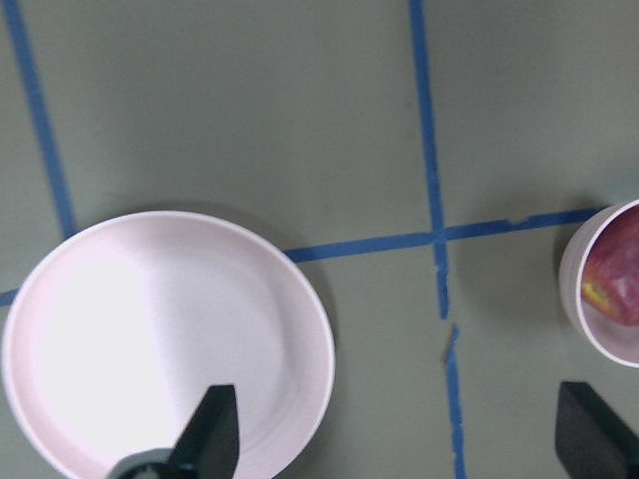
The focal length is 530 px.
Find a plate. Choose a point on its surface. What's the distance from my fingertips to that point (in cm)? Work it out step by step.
Where the fingertips would meet: at (395, 399), depth ≈ 15.9 cm
Plate: at (156, 307), depth ≈ 34.0 cm
Ahead = object depth − fingertip depth = 34.0 − 15.9 = 18.1 cm
Right of the fingertips ≈ -14.1 cm
Down from the fingertips ≈ -1.5 cm
Distance = √(ahead² + right² + down²) = √(18.1² + (-14.1)² + (-1.5)²) = 23.0 cm
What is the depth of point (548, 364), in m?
0.41
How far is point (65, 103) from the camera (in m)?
0.31
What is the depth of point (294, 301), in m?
0.34
